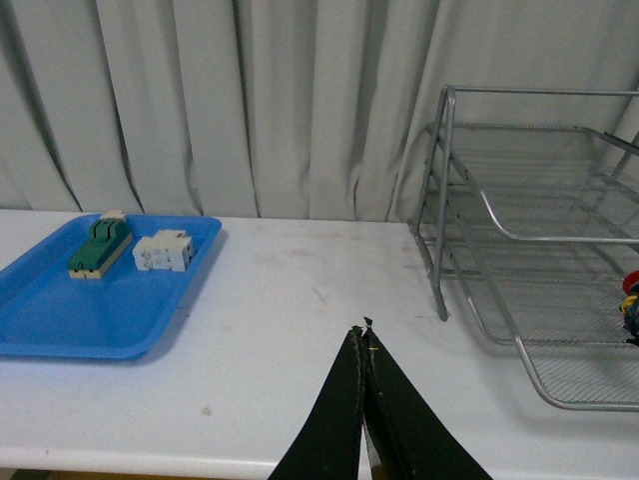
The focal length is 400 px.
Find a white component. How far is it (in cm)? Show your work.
Location: (167, 250)
Endpoints: (133, 251), (194, 251)
Apparent size = 194 − 133 = 61 px
True size ≈ 8.4 cm
Depth = focal length × true size ÷ apparent size = 400 × 8.4 ÷ 61 = 55.1 cm
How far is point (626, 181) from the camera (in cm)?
62.3
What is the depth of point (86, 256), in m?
0.567
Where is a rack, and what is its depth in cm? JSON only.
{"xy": [546, 270], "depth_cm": 60.6}
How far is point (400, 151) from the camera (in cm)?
66.0
